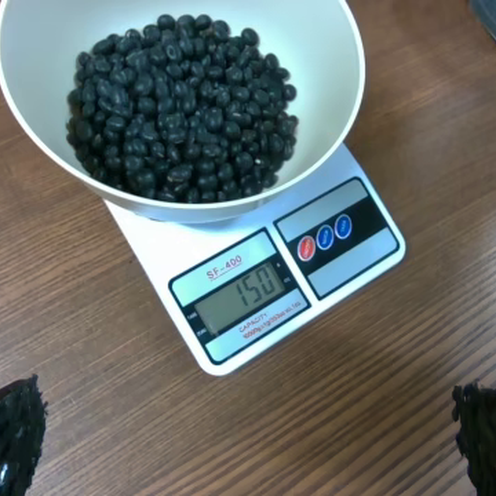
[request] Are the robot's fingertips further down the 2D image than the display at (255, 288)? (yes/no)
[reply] yes
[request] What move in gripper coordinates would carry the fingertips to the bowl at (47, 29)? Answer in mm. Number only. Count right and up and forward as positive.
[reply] -107, 73, 177
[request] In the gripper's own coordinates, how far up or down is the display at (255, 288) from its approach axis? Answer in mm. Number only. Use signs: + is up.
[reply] -65
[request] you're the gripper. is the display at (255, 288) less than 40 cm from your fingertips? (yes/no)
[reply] yes
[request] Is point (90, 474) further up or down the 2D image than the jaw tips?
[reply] down
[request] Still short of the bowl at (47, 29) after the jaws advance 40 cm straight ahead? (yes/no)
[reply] no
